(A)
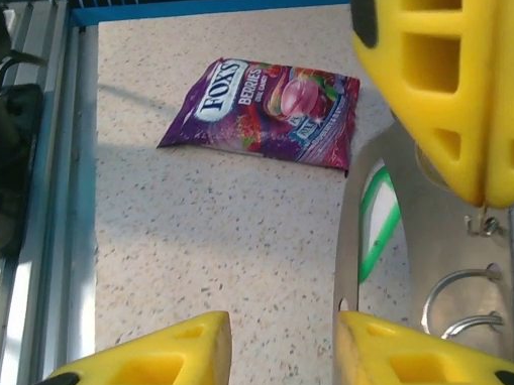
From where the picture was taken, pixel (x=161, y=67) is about 44 cm away.
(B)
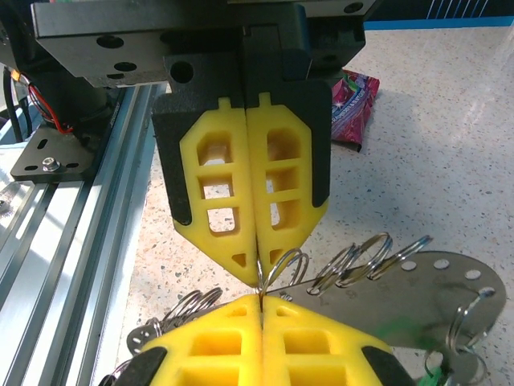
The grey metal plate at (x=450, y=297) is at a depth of 11 cm.
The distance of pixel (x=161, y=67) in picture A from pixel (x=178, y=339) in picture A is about 40 cm.
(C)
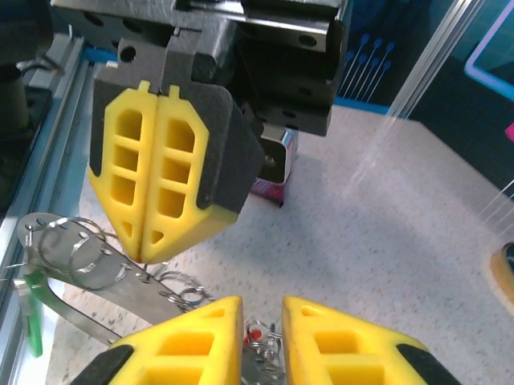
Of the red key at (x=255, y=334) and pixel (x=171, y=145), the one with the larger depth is the red key at (x=255, y=334).
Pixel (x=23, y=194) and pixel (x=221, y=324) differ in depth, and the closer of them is pixel (x=221, y=324).
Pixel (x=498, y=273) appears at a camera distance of 38 cm.
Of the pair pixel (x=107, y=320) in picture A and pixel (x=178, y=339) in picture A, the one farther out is pixel (x=107, y=320) in picture A.
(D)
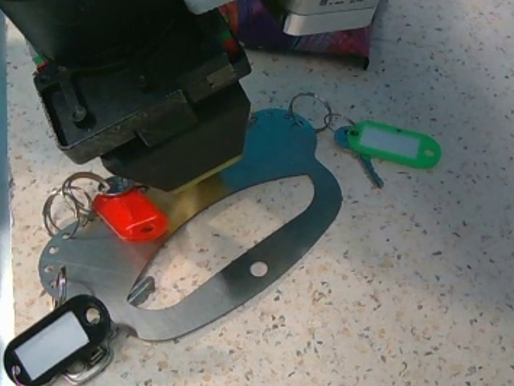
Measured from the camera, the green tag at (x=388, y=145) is 28 cm away.
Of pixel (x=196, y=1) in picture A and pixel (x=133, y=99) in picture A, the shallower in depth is pixel (x=133, y=99) in picture A.
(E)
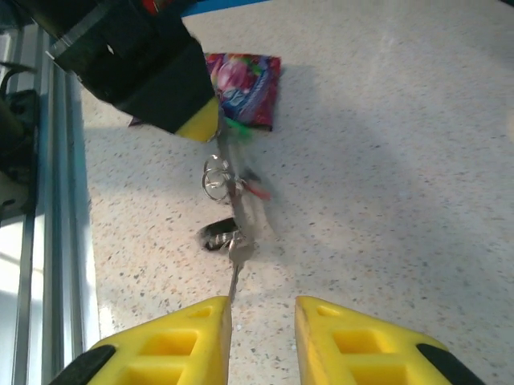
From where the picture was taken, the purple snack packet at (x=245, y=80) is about 37 cm away.
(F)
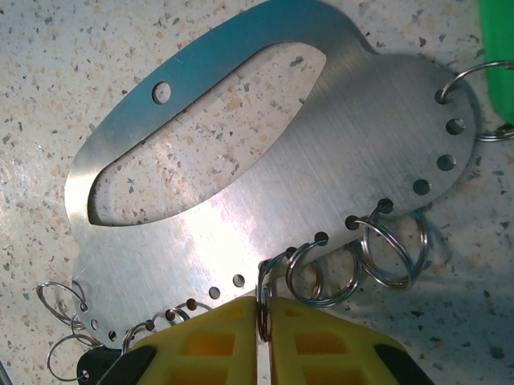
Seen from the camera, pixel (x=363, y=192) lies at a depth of 10 cm.
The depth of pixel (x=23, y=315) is 14 cm.
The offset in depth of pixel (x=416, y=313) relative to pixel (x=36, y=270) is -4 cm.
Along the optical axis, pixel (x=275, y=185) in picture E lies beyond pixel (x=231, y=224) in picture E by 4 cm.
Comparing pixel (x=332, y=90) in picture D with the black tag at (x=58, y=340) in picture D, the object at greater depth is pixel (x=332, y=90) in picture D.
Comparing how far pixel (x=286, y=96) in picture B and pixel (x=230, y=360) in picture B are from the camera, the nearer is pixel (x=230, y=360) in picture B.
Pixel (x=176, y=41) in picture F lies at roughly 11 cm from the camera.
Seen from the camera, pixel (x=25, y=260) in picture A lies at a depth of 28 cm.
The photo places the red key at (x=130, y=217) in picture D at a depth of 25 cm.
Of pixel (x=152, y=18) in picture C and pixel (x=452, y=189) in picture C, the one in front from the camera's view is pixel (x=152, y=18) in picture C.
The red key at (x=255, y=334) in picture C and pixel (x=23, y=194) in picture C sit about 23 cm from each other.
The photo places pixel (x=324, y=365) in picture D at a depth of 22 cm.
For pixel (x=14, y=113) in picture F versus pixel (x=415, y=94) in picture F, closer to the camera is pixel (x=415, y=94) in picture F.
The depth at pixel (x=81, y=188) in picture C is 29 cm.
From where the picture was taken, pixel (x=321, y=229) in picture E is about 28 cm away.
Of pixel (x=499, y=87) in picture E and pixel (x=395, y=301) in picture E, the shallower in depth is pixel (x=395, y=301) in picture E.
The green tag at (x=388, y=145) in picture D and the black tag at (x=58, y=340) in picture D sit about 18 cm from each other.
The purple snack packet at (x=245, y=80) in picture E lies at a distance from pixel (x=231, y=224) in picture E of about 19 cm.
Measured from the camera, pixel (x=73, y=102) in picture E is 41 cm away.
